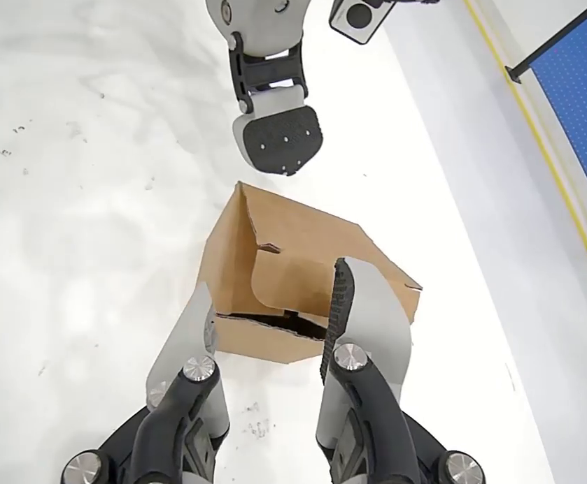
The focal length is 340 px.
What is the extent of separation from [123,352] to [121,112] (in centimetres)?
18.7

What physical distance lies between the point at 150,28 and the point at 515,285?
184.5 cm

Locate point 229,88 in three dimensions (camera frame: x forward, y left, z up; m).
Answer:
(0.335, 0.066, 0.144)

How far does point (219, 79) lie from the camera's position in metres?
0.334

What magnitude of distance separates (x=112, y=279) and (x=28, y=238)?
2.14 inches

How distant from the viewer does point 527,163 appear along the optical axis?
2224mm

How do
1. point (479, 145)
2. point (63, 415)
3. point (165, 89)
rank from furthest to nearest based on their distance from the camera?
point (479, 145), point (165, 89), point (63, 415)

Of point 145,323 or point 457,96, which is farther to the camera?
point 457,96

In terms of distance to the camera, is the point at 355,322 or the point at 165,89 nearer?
the point at 355,322

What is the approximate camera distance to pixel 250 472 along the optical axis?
205 mm

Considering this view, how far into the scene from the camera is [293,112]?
0.231 metres

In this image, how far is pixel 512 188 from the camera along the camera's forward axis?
1.994 metres

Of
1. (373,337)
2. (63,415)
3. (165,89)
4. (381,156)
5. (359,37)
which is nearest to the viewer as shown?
(373,337)

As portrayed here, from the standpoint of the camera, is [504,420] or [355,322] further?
[504,420]

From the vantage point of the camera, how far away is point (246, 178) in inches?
11.79

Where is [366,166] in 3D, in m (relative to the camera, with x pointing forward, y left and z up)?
(0.378, -0.074, 0.080)

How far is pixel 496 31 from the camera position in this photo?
269.3 cm

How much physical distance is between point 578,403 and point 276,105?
2.126 metres

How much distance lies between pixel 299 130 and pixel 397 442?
20.7cm

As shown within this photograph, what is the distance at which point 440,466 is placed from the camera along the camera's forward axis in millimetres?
65

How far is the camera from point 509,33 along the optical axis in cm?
262.6

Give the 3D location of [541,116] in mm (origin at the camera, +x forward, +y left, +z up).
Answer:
(2494, -1798, 917)

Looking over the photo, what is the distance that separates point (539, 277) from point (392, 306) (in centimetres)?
210.4
